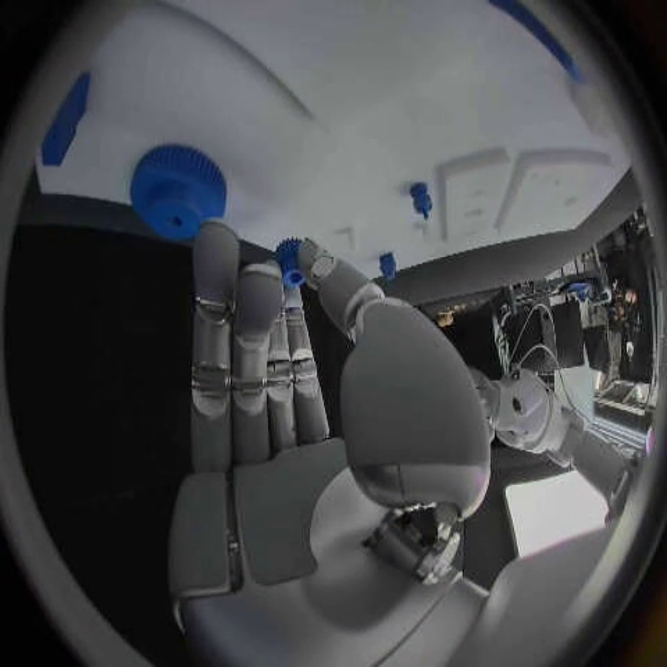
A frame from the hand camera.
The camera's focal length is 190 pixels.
Could you tell me how far apart the surface at <361, 254> and the larger blue gear at <178, 188> really are, in centimetres?
Around 19.5 centimetres.
Could you tell me how far apart the surface at <250, 132> and the surface at <234, 192> really are, in centimetres?
Around 4.2 centimetres.
Could you tell me how far apart the surface at <377, 211> and the surface at <452, 231> really are, in centimetres?
Around 8.7 centimetres.
